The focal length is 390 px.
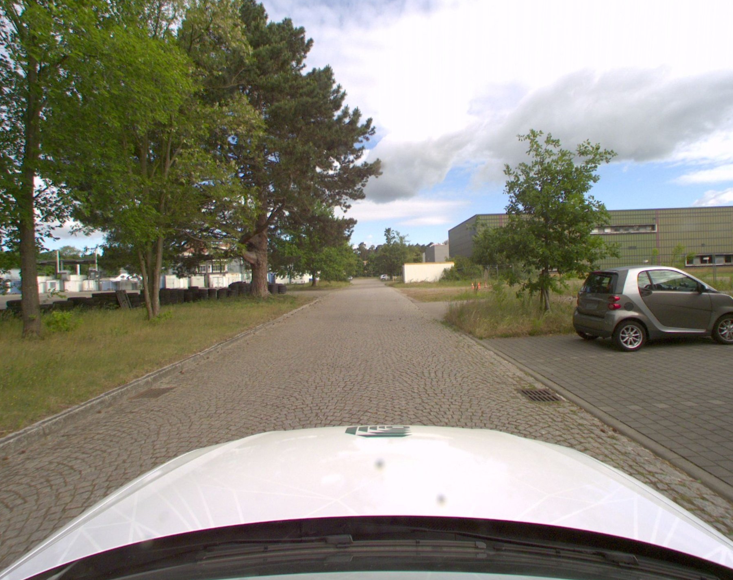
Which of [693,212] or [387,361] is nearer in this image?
[387,361]

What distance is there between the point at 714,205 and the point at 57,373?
83020 mm

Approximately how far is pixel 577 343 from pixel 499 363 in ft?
7.70

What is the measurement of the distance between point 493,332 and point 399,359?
3.54 m

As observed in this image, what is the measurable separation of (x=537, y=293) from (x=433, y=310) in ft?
15.6

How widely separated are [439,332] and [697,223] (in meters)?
72.9

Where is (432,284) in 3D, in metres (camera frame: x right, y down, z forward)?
(7.23, -0.61, 42.37)

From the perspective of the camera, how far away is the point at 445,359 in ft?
23.8

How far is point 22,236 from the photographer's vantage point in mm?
8735

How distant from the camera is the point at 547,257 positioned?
10.7m

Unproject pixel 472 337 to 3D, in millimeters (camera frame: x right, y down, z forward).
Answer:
(2660, 1157, 9807)

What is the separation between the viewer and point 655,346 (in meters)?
7.42

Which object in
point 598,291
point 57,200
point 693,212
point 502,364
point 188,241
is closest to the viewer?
point 502,364

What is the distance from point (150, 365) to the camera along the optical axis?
7042 millimetres

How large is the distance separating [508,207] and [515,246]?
3.91 ft

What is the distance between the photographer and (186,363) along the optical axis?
7.58 metres

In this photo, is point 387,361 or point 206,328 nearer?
point 387,361

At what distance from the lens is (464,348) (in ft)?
27.1

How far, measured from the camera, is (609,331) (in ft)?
24.0

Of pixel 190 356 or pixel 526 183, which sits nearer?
pixel 190 356

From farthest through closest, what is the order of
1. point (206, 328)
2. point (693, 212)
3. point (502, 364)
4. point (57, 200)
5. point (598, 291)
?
1. point (693, 212)
2. point (206, 328)
3. point (57, 200)
4. point (598, 291)
5. point (502, 364)

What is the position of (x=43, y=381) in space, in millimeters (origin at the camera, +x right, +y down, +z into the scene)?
(-4396, 1230, 5489)

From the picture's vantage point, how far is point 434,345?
8.71 metres
